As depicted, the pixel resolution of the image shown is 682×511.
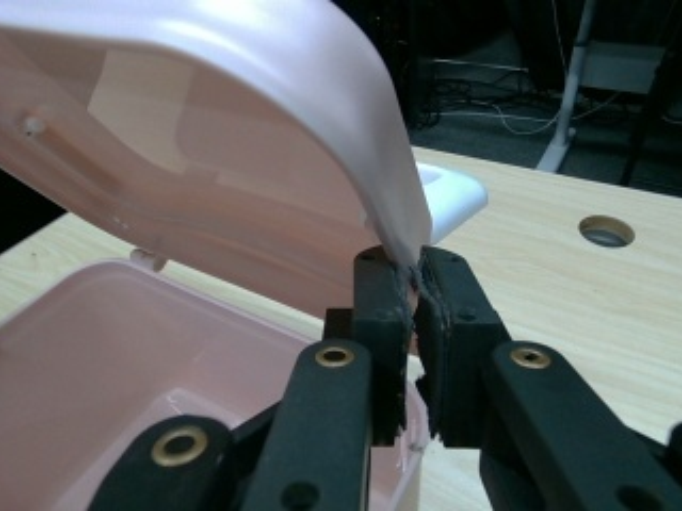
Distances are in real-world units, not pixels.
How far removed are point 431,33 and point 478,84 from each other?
0.320 meters

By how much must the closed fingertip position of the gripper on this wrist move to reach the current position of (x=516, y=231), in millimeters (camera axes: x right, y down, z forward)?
(156, -30, 330)

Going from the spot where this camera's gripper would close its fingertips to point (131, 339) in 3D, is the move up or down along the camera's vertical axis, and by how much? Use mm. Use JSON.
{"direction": "down", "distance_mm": 47}

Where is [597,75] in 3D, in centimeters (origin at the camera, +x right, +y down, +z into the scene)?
(83.8, -58.8, 145.8)

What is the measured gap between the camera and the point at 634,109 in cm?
178.0

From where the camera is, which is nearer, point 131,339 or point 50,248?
point 131,339

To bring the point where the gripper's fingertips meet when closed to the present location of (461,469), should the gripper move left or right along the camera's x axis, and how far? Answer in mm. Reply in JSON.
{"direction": "right", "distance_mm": 60}

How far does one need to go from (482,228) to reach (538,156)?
1378 mm

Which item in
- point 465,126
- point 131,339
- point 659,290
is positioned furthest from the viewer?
point 465,126

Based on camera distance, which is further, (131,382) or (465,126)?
(465,126)

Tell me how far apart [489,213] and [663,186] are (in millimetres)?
1338

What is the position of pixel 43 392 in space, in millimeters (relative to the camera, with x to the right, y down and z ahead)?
(-164, 76, 264)

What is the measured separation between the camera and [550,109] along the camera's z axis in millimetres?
1892

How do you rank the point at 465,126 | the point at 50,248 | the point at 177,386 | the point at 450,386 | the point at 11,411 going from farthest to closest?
the point at 465,126
the point at 50,248
the point at 177,386
the point at 11,411
the point at 450,386

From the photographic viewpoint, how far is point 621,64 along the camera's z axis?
1397mm

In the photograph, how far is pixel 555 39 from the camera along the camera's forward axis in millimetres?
1769

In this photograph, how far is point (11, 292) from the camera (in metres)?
0.454

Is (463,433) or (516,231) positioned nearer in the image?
(463,433)

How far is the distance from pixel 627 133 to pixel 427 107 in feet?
2.651

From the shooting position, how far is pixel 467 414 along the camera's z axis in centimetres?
7.7

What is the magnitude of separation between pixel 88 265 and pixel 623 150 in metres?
1.819

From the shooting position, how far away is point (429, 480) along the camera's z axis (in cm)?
28.0

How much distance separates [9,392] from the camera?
0.249 metres

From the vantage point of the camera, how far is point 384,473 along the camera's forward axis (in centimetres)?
27.7

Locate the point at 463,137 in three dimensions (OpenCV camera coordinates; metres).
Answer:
(0.489, -0.471, 1.818)

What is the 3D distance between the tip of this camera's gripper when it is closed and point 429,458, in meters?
0.220

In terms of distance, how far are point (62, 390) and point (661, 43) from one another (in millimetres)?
1696
